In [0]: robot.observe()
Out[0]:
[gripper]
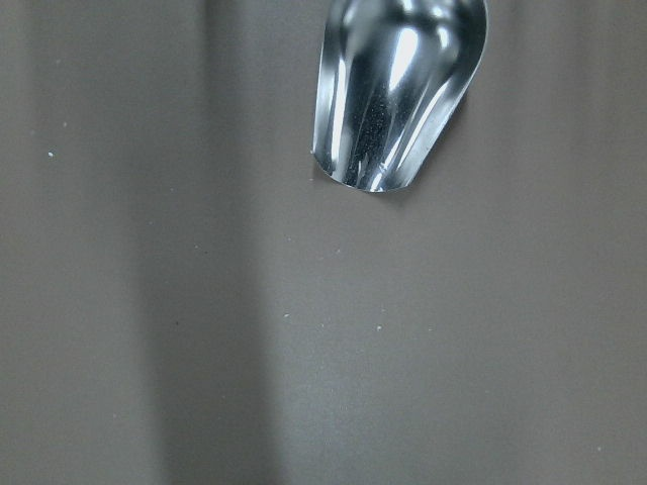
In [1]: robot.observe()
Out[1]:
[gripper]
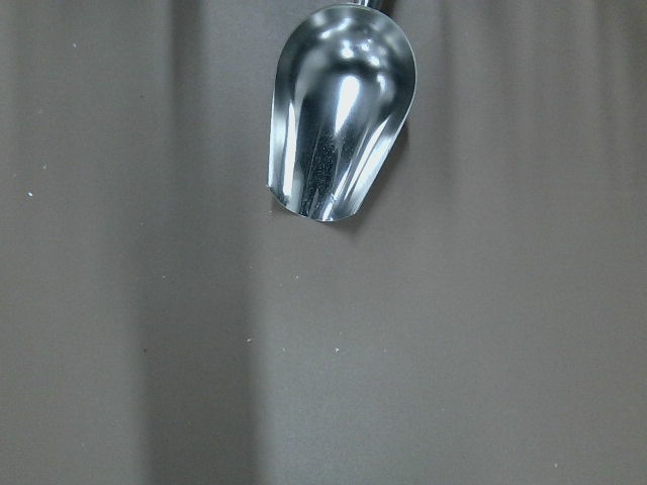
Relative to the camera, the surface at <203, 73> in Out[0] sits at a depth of 318mm.
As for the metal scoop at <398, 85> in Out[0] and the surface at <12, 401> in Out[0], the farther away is the surface at <12, 401> in Out[0].
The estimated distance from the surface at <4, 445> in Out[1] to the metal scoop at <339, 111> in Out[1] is 355mm.
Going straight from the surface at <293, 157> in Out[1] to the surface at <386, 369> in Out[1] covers 173mm.
